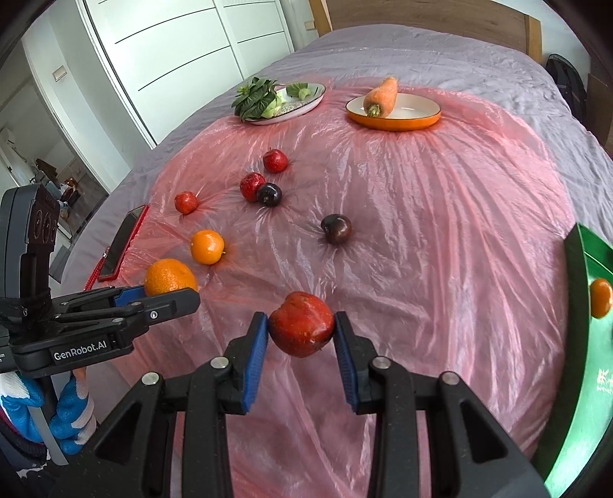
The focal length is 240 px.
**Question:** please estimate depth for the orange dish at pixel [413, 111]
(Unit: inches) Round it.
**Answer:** I'd say 12 in.

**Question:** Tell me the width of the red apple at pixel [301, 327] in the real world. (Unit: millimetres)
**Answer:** 29 mm

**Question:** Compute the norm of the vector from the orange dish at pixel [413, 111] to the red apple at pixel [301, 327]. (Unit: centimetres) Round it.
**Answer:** My estimate is 40 cm.

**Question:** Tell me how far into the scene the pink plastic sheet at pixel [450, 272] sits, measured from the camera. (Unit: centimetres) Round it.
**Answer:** About 16 cm.

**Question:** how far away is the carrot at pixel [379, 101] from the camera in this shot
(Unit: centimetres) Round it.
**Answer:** 30 cm or so.

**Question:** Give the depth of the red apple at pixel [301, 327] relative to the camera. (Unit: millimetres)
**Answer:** I'd say 104 mm.

